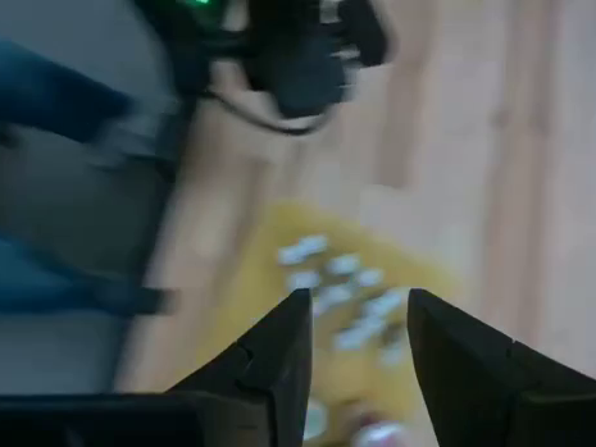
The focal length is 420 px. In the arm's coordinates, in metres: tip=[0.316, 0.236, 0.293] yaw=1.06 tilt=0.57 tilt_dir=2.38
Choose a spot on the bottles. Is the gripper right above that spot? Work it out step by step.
Bottles: at (341, 264)
Spot straight below the gripper: (281, 309)
Error right in the image: about 0.060 m
Error up in the image: about 0.045 m
Image right, in the arm's axes = (cos(yaw), sin(yaw)) = (cos(1.06), sin(1.06)) = (0.489, 0.872)
Image up, in the arm's axes = (-sin(yaw), cos(yaw)) = (-0.872, 0.489)
Move = error right * image right + error up * image up = 0.060 * (0.489, 0.872) + 0.045 * (-0.872, 0.489) = (-0.010, 0.074) m
Target = tip + move = (0.316, 0.236) + (-0.010, 0.074) = (0.306, 0.310) m
Distance to move = sqrt((-0.010)^2 + 0.074^2) = 0.075 m
Lined up (within 0.02 m)? 0.075 >= 0.02, so no
